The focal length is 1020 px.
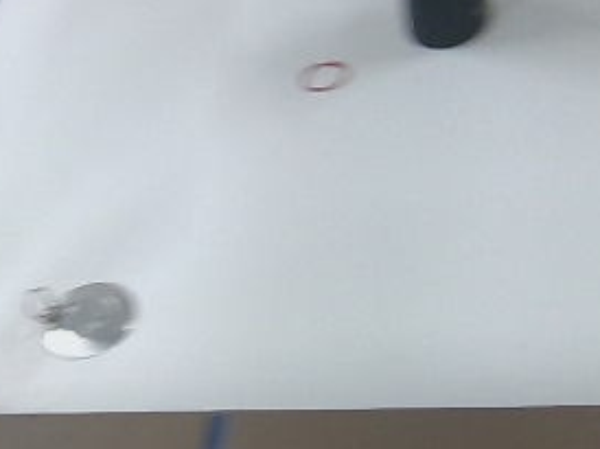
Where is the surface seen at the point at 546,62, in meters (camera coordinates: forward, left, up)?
(0.728, -0.167, 0.112)

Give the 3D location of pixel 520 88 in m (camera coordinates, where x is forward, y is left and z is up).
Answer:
(0.718, -0.147, 0.092)

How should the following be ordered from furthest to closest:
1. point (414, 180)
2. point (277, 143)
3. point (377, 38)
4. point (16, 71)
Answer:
point (16, 71) > point (377, 38) > point (277, 143) > point (414, 180)

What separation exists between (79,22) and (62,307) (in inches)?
14.40

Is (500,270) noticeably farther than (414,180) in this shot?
No

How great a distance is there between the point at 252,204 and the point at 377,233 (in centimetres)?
9.4

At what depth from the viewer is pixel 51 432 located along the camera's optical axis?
59.3 cm

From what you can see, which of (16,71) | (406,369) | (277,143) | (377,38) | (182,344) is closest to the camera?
(406,369)

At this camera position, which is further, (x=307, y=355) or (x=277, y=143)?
(x=277, y=143)

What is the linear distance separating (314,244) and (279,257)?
0.079 feet

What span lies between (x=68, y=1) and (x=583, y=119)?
1.723ft

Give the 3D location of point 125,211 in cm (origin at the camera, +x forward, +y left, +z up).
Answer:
(73.5, 12.7, 0.9)

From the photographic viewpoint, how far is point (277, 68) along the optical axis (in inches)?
31.66

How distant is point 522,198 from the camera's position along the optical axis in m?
0.649

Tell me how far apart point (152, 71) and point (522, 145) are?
1.070 ft

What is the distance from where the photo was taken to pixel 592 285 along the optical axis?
59.0cm

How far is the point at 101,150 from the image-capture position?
795 millimetres

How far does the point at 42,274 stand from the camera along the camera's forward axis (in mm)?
711

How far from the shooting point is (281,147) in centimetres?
73.7

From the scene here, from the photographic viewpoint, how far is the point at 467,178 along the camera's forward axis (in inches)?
26.44

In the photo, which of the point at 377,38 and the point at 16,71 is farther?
the point at 16,71

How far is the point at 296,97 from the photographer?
0.772m

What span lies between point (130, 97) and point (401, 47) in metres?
0.224
